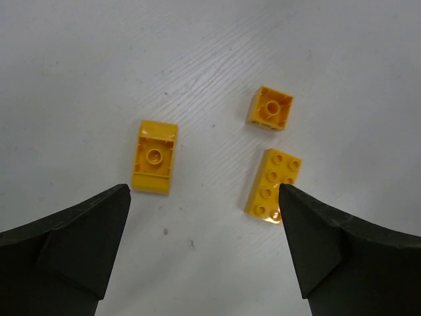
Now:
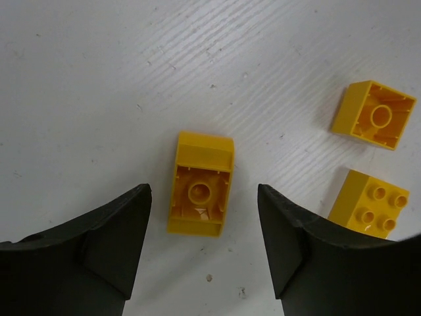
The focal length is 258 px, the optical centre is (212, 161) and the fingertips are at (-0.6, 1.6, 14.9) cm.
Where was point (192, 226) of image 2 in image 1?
[148, 179]
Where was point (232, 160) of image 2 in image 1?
[176, 136]
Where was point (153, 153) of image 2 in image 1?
[125, 135]
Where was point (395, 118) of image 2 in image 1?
[281, 108]
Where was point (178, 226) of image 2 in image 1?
[138, 179]
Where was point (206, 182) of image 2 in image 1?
[159, 149]
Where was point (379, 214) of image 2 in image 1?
[281, 174]
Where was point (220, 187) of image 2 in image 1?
[168, 153]
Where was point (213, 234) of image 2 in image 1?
[165, 189]
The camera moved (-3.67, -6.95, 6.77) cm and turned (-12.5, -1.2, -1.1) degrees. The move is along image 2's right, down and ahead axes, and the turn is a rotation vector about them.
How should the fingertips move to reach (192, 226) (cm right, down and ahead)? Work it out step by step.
Match in image 1: (148, 179)
Lens distortion: small
Without the rotation = (148, 179) rotated by (12.5, 1.2, 1.1) degrees = (153, 121)
Disparity in y = 121 - 226 = -105 px
Pixels from centre = 121 - 161 = -40 px
Depth = (focal length * move down - pixels from centre * move ahead) / disparity = (258 * (-6.95) - (-40) * 6.77) / (-105) = (-1793.1 - (-270.8)) / (-105) = -1522.3 / (-105) = 14.5 cm
Right of the camera = (x - centre x) * depth / focal length = (192 - 212) * 14.5 / 258 = -1.1 cm
Down from the camera = (y - centre y) * depth / focal length = (226 - 161) * 14.5 / 258 = 3.7 cm
From the fingertips = (right, down, depth) - fingertips = (-1.1, 3.7, 14.5) - (-0.6, 1.6, 14.9) = (-0.5, 2.1, -0.4) cm
Would the fingertips close on that exact spot? yes
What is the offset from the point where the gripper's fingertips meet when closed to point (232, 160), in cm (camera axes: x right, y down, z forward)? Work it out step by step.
Match in image 1: (176, 136)
Lens distortion: small
Without the rotation = (176, 136) rotated by (12.5, 1.2, 1.1) degrees = (181, 76)
Disparity in y = 76 - 160 = -84 px
Pixels from centre = 76 - 161 = -85 px
Depth = (focal length * move down - pixels from centre * move ahead) / disparity = (258 * (-6.95) - (-85) * 6.77) / (-84) = (-1793.1 - (-575.45)) / (-84) = -1217.65 / (-84) = 14.5 cm
Right of the camera = (x - centre x) * depth / focal length = (232 - 212) * 14.5 / 258 = 1.1 cm
Down from the camera = (y - centre y) * depth / focal length = (160 - 161) * 14.5 / 258 = -0.1 cm
From the fingertips = (right, down, depth) - fingertips = (1.1, -0.1, 14.5) - (-0.6, 1.6, 14.9) = (1.7, -1.7, -0.4) cm
Would the fingertips close on that exact spot? maybe
